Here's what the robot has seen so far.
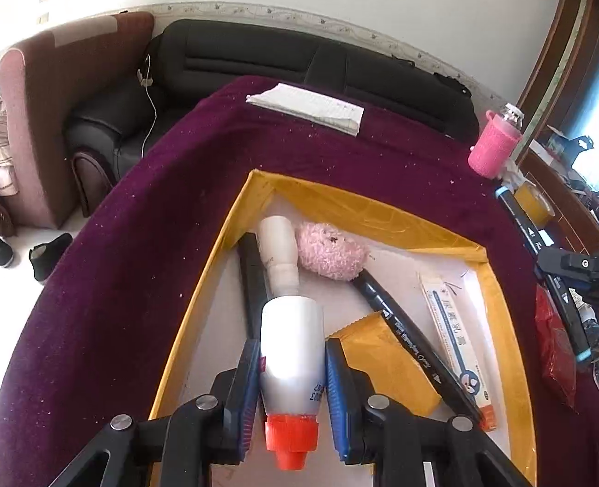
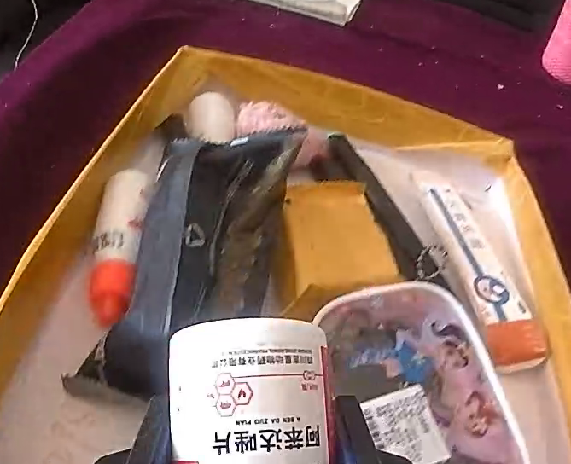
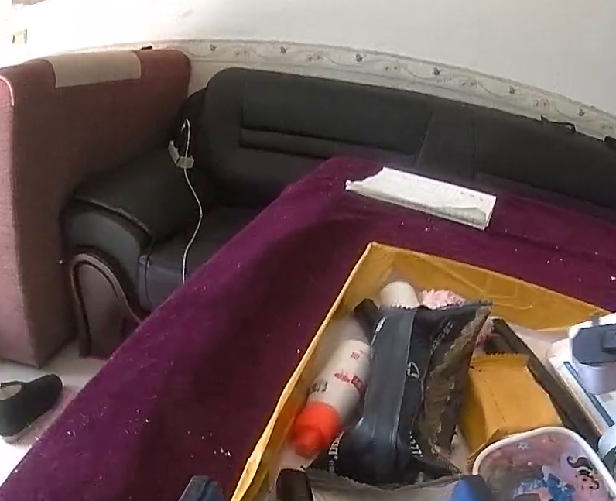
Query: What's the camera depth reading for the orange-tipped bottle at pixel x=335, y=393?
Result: about 21.2 cm
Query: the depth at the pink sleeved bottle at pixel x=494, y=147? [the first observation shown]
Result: about 46.5 cm
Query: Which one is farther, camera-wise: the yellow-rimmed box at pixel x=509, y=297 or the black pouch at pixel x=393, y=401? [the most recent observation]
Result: the yellow-rimmed box
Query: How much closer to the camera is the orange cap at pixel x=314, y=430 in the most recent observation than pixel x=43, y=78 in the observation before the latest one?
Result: 10.3 cm
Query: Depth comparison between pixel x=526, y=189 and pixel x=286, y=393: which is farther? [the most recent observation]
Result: pixel x=526, y=189
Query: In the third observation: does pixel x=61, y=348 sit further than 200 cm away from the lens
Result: no
